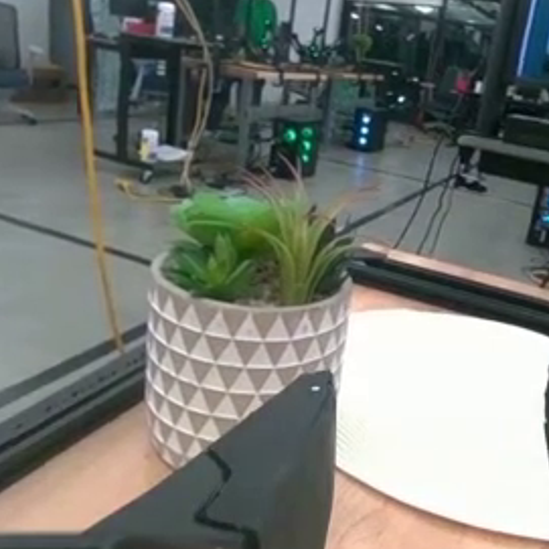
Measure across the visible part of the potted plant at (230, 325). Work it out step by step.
True size ≈ 12.1 cm
Opposite edges: (148, 323), (344, 329)
Apparent size = √((344 - 148)² + (329 - 323)²) = 196 px
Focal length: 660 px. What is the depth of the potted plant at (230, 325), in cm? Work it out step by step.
Distance = focal length × true size / apparent size = 660 × 12.1 / 196 = 40.7 cm
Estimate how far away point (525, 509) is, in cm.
44.2
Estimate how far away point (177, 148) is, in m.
4.767
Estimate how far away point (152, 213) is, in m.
3.748
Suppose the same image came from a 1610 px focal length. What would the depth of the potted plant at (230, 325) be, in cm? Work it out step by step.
Distance = focal length × true size / apparent size = 1610 × 12.1 / 196 = 99.4 cm
